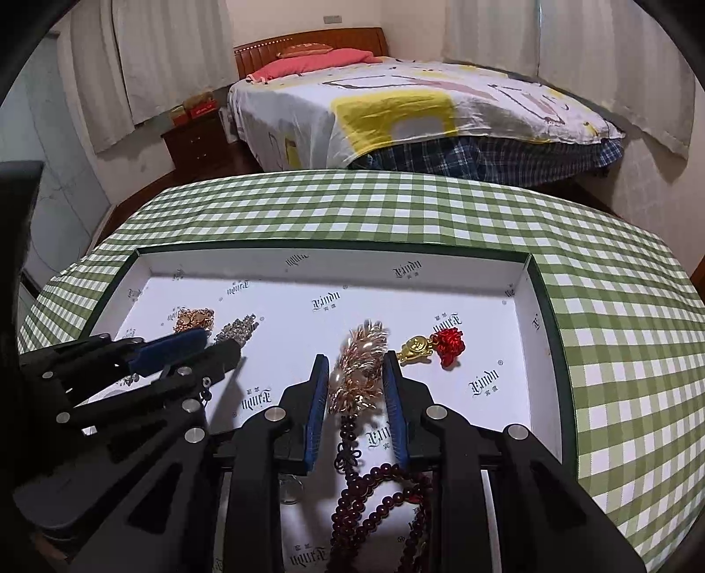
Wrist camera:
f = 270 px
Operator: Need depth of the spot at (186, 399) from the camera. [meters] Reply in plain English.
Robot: In this image, the depth of the spot at (186, 399) is roughly 0.079m.
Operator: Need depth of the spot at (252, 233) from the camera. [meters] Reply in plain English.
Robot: In this image, the depth of the spot at (252, 233) is roughly 0.262m.
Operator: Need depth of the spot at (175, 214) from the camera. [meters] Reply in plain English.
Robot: In this image, the depth of the spot at (175, 214) is roughly 0.336m.
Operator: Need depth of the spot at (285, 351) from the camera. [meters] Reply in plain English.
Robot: In this image, the depth of the spot at (285, 351) is roughly 0.153m.
